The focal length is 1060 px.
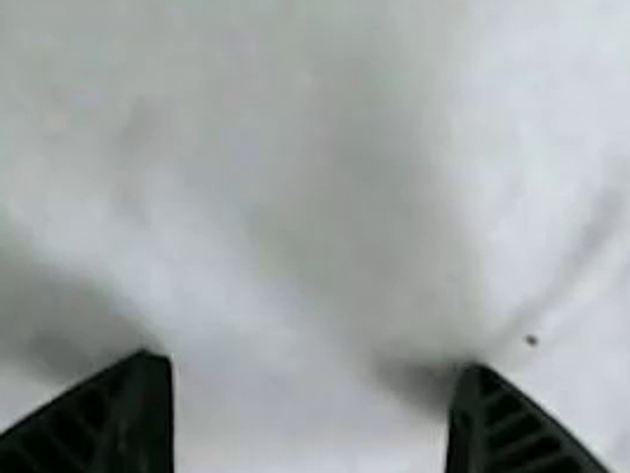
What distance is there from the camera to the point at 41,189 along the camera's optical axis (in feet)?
0.349

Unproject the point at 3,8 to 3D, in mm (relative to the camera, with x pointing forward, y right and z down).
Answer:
(94, -28, -21)

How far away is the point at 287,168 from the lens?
10.7 centimetres

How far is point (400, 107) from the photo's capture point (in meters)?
0.104

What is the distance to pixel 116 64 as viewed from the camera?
0.099 m

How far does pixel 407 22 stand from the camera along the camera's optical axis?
0.099 metres

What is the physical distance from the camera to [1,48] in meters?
0.097

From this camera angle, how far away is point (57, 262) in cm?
11.2

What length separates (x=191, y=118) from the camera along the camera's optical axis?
0.337 feet

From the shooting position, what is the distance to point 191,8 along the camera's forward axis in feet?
0.315
